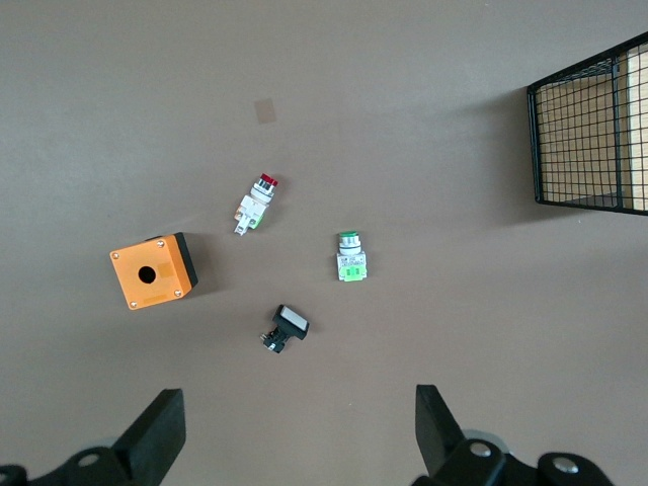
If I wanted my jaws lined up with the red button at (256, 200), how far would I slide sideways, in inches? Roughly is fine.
3 inches left
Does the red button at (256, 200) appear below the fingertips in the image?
no
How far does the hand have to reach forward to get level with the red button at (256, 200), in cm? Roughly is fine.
34 centimeters
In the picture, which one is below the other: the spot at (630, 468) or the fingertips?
the spot at (630, 468)
